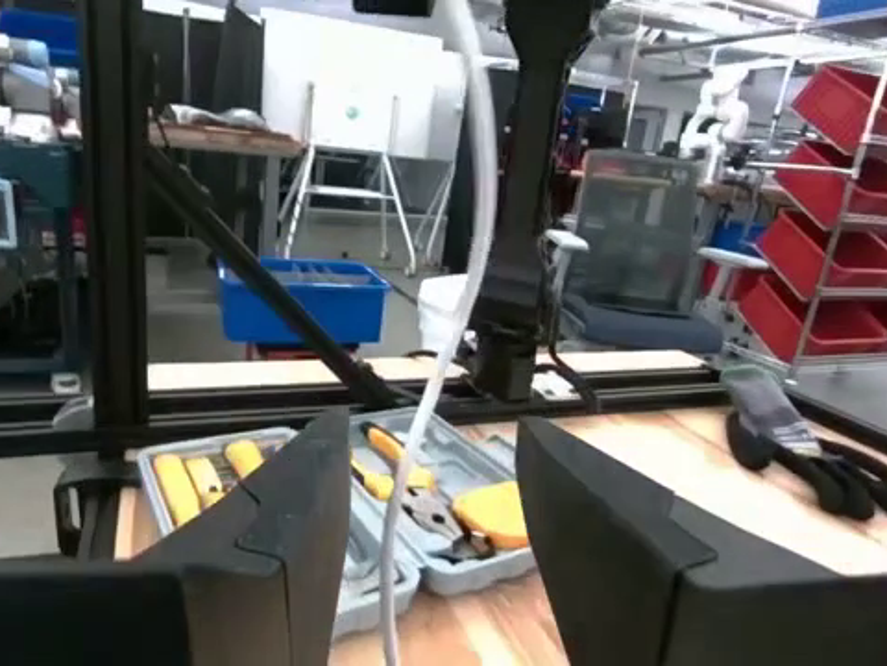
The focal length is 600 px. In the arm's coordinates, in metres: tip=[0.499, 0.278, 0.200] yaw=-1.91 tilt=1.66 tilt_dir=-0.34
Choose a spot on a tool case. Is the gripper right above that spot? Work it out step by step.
Tool case: at (355, 618)
Spot straight below the gripper: below the picture
Error right in the picture ≈ -0.021 m
Error up in the picture ≈ 0.155 m
Picture right, in the arm's axes = (cos(yaw), sin(yaw)) = (cos(-1.91), sin(-1.91)) = (-0.333, -0.943)
Picture up, in the arm's axes = (-sin(yaw), cos(yaw)) = (0.943, -0.333)
Move = error right × picture right + error up × picture up = -0.021 × (-0.333, -0.943) + 0.155 × (0.943, -0.333) = (0.153, -0.032) m
New position = tip + move = (0.499, 0.278) + (0.153, -0.032) = (0.652, 0.246) m
Distance to move = √(0.153² + (-0.032)²) = 0.156 m
Lined up (within 0.02 m)? 0.156 ≥ 0.02, so no
